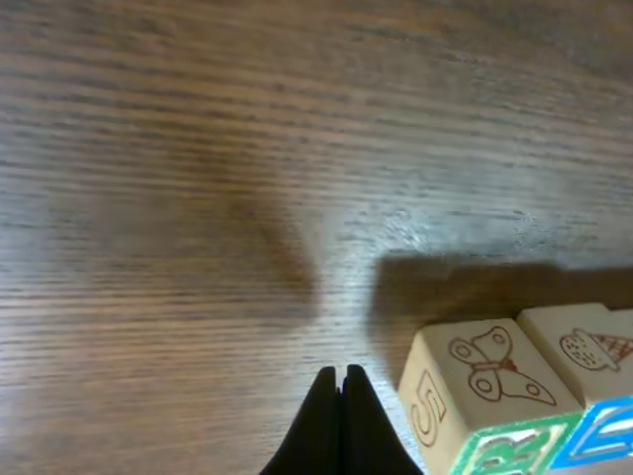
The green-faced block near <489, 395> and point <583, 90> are 68 millimetres apart.
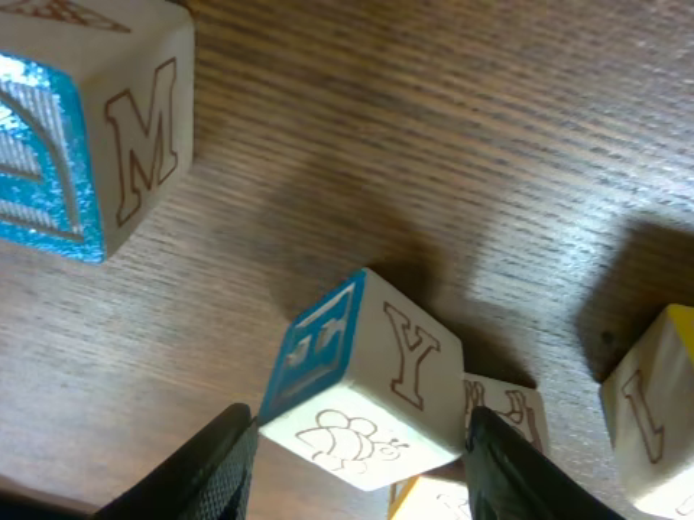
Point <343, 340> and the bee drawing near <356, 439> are 19 millimetres apart.
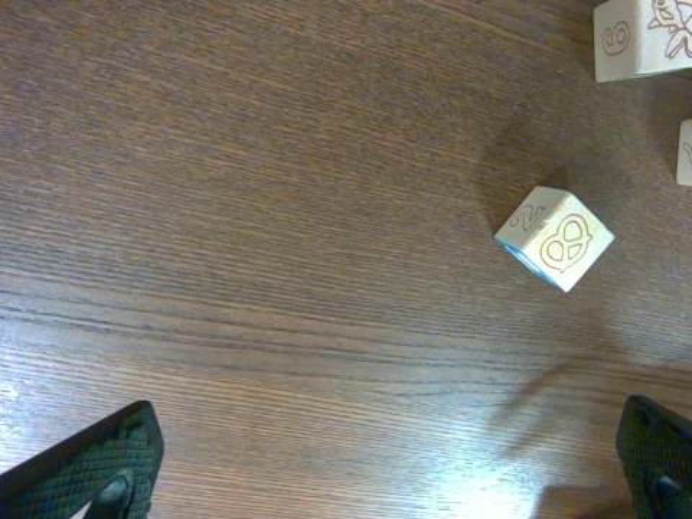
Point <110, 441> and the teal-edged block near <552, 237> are 161 millimetres apart.
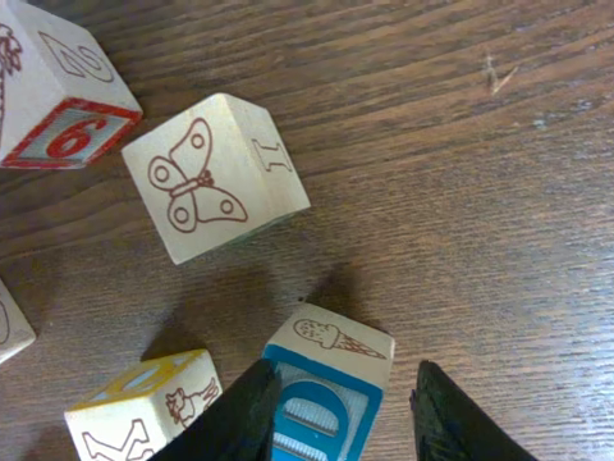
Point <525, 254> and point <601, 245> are 20 millimetres apart.
